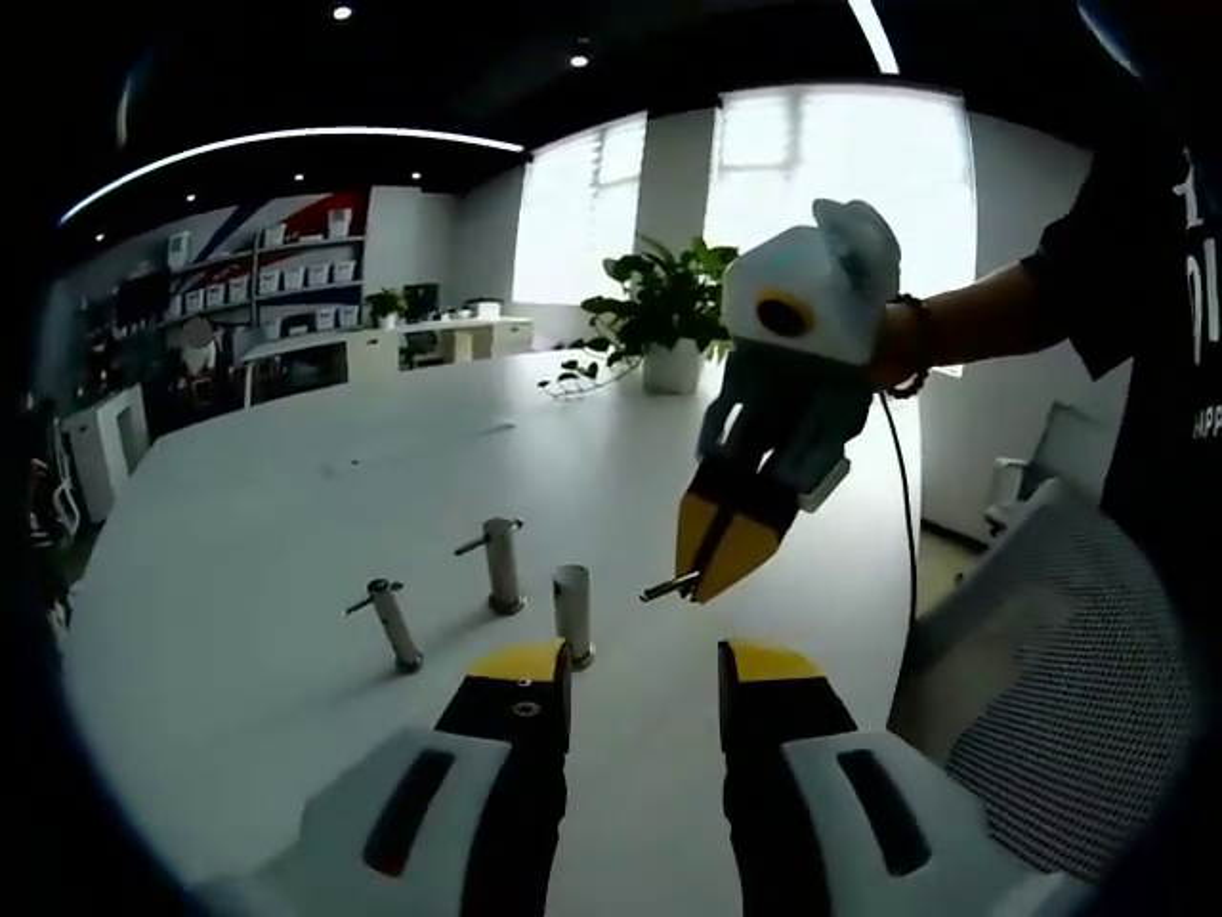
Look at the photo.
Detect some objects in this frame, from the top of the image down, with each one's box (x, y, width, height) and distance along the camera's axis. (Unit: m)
white storage box: [327, 208, 24, 31]; 3.199 m
green potted plant: [558, 235, 179, 159]; 0.797 m
white storage box: [307, 264, 23, 23]; 3.266 m
green potted plant: [365, 288, 40, 43]; 2.626 m
metal cylinder: [483, 518, 42, 97]; 0.248 m
metal cylinder: [552, 564, 42, 107]; 0.195 m
metal cylinder: [367, 579, 55, 95]; 0.187 m

